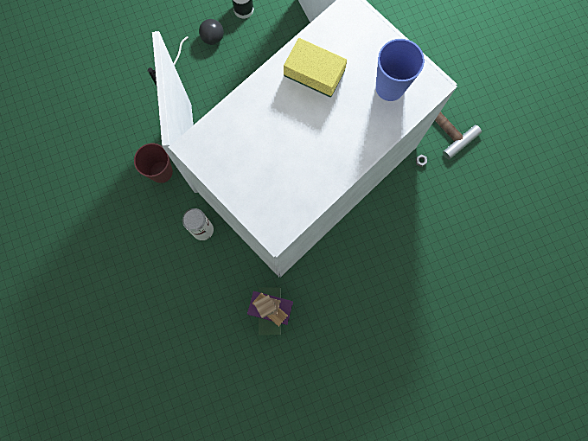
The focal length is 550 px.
measured distance the ball near (x=211, y=31) to the cup near (x=153, y=162) - 1.2 feet
front-most of the cup near (x=153, y=162), the point at (x=289, y=83) - the point at (x=289, y=83)
the point at (x=282, y=267) to the point at (x=289, y=83) straight line - 1.3 feet
the point at (x=282, y=267) z distance from camera - 3.9 feet
the ball near (x=211, y=31) camera range - 4.6 feet
